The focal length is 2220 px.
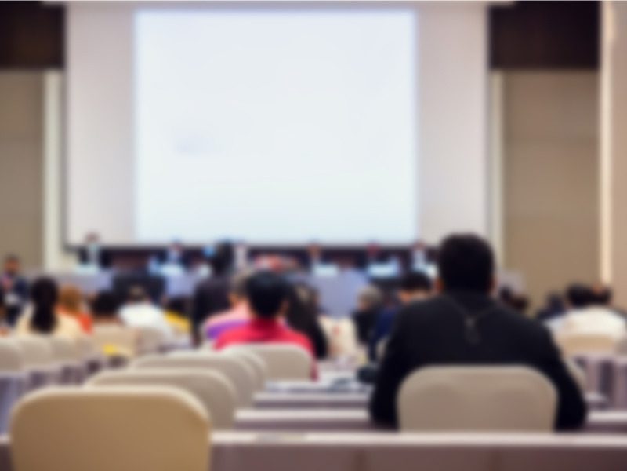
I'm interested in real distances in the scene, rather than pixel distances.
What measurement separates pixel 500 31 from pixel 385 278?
7357 mm

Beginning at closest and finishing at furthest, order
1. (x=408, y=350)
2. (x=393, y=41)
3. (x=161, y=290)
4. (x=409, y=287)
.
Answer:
(x=408, y=350) → (x=409, y=287) → (x=161, y=290) → (x=393, y=41)

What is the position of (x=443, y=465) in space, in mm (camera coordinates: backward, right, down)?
(-3295, 192, 341)

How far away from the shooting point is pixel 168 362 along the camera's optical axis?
6.48 metres

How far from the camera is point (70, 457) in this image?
373 centimetres

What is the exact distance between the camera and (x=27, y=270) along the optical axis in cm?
3040

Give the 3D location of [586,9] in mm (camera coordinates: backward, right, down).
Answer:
(-32410, 3981, -3284)

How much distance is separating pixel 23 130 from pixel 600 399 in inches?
1121

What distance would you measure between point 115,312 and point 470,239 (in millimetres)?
9604

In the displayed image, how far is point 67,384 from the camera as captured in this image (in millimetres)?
9949

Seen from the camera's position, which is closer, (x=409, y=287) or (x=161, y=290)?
(x=409, y=287)

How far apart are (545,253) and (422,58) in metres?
4.19

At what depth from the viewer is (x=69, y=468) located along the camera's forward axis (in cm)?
373

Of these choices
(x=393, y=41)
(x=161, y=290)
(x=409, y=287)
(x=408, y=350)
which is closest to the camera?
(x=408, y=350)

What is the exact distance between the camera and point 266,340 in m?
9.39

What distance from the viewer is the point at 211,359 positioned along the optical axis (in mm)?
6507

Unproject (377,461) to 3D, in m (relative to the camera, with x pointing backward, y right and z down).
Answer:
(-3.31, 0.09, 0.34)

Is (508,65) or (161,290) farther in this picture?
(508,65)

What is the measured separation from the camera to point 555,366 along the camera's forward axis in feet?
17.9

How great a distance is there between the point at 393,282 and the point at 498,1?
75.7 ft

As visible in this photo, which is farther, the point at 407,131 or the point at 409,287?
the point at 407,131

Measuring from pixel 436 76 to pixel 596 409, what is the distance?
84.4 feet

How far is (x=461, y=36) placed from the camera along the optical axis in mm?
31842
